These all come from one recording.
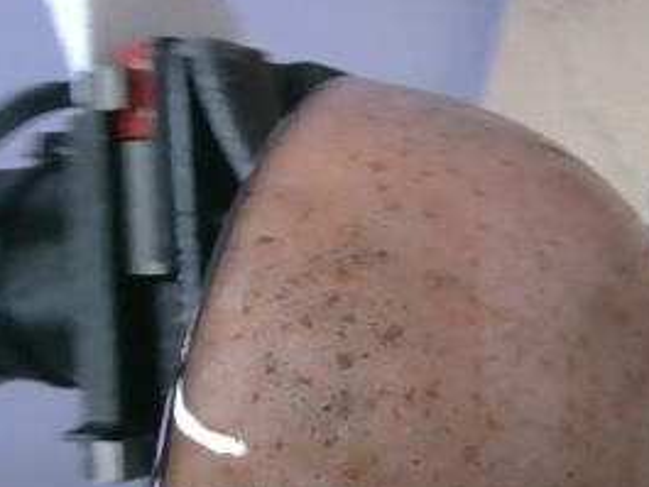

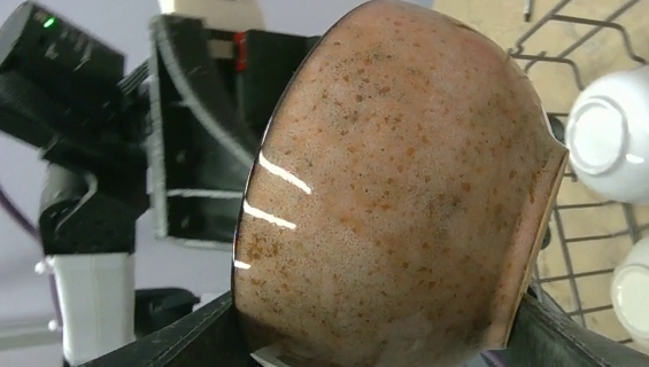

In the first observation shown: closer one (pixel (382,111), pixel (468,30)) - Pixel (382,111).
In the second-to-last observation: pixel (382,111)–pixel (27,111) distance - 16.3 centimetres.
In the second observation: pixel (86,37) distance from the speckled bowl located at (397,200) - 24.8 centimetres.
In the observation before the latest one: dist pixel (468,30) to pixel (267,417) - 68.3 centimetres.
